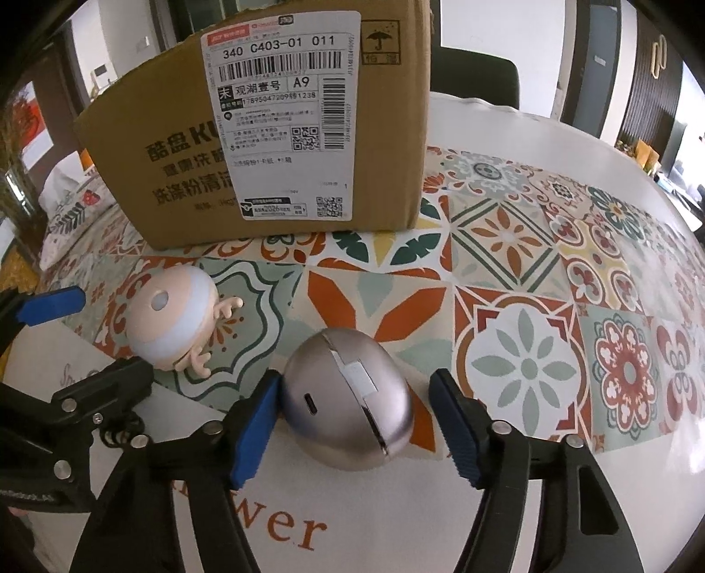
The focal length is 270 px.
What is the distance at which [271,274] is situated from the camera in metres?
0.172

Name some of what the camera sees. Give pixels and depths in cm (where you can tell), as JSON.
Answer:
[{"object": "silver egg-shaped case", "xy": [348, 397], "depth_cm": 9.7}, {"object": "pink toy", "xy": [172, 322], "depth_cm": 12.4}, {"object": "patterned tablecloth", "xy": [529, 247], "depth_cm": 16.9}, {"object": "dark chair", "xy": [476, 79]}]

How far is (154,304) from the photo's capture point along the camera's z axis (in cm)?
12.6

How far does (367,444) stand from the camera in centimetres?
9.1

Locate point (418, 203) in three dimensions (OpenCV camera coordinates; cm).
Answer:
(3.9, -6.3, 16.0)

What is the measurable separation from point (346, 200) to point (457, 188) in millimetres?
115

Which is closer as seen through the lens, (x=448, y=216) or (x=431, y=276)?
(x=431, y=276)

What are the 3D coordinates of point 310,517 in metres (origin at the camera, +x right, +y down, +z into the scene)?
(-0.021, 0.097, 0.094)

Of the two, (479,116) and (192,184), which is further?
(479,116)

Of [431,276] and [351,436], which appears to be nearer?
[351,436]

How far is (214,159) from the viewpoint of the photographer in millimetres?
125

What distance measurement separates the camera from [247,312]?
0.157 m

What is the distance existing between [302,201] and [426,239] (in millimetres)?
86

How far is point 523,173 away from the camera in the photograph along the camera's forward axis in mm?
229

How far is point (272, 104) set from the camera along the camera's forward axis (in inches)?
4.00

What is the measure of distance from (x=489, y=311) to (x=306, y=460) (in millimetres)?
126

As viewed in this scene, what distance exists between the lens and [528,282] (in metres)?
0.153

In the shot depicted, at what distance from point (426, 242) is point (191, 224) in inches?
6.64
